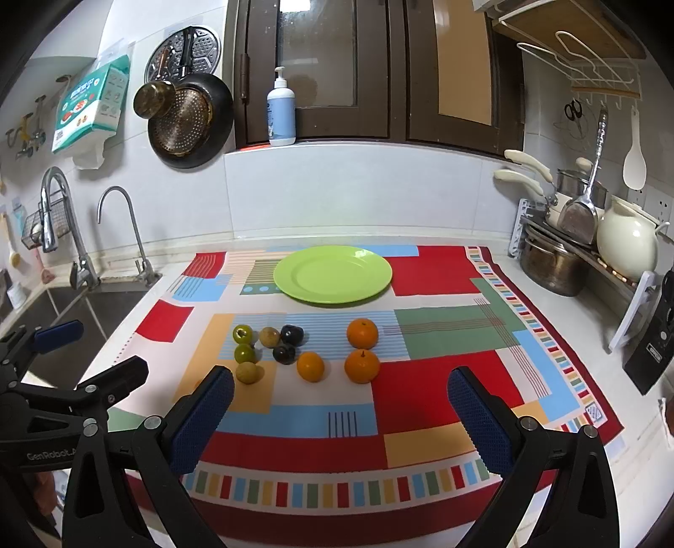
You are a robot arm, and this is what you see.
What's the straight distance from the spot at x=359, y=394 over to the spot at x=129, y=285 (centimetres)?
~62.3 cm
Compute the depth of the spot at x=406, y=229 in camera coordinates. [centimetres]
~57.9 cm
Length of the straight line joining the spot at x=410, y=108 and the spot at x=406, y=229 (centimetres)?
~30.0 cm
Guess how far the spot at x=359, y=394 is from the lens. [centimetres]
~27.0 cm
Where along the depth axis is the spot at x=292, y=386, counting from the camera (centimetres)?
~28.0 cm
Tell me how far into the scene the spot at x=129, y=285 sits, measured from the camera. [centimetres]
~50.5 cm
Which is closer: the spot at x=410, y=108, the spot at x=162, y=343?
The spot at x=162, y=343
